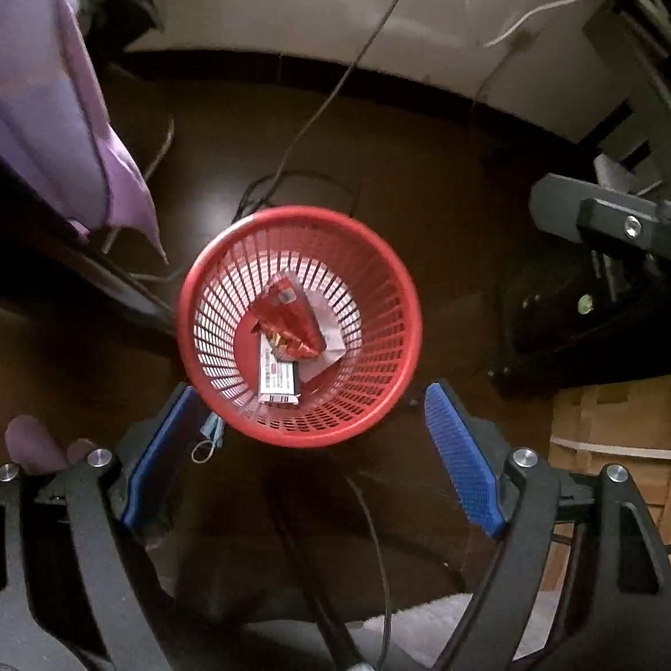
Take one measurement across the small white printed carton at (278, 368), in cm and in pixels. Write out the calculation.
Physical size ≈ 4.3 cm
Edges: (260, 368), (297, 369)
Apparent size = √((297 - 260)² + (369 - 368)²) = 37 px
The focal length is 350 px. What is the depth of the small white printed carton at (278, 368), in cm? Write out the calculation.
Depth = focal length · physical size / apparent size = 350 · 4.3 / 37 = 40.7 cm
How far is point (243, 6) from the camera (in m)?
0.618
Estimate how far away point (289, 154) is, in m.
0.826
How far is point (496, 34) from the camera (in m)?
0.581
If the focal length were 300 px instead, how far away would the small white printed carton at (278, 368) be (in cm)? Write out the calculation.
Depth = focal length · physical size / apparent size = 300 · 4.3 / 37 = 34.9 cm
